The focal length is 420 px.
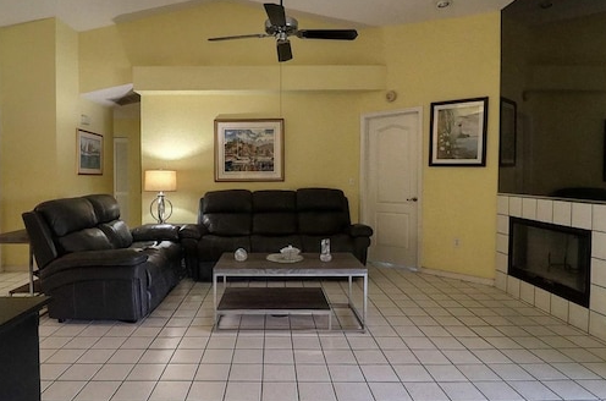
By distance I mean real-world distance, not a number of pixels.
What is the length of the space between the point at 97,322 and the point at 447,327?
2870 mm

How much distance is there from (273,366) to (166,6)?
15.5 feet

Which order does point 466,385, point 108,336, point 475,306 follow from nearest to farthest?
point 466,385 → point 108,336 → point 475,306

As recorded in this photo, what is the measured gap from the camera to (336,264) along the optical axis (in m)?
3.39

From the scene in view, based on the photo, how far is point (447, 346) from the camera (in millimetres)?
3031

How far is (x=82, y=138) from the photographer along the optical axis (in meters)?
5.60

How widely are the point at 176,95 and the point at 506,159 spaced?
413cm

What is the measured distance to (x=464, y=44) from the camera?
4.89 meters

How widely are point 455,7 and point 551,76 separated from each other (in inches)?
56.3

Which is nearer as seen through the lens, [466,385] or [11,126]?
[466,385]

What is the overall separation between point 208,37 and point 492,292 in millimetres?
4600

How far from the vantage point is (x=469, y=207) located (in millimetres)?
4917

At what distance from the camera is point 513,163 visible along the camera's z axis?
447 cm

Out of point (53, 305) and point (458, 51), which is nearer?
point (53, 305)

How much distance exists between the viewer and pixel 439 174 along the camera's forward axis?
5.14m

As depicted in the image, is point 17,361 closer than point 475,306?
Yes

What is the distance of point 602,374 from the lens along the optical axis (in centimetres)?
270

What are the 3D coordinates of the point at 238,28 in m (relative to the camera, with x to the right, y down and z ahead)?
(-0.87, -2.29, 5.54)

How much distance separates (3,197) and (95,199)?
5.54 feet

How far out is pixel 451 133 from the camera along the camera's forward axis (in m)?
5.01

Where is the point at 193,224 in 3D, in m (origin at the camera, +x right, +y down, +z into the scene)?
(-1.41, 0.31, 5.23)

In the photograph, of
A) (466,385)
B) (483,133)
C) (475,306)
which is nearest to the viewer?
(466,385)

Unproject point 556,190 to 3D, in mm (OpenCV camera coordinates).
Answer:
(2174, -88, 3801)
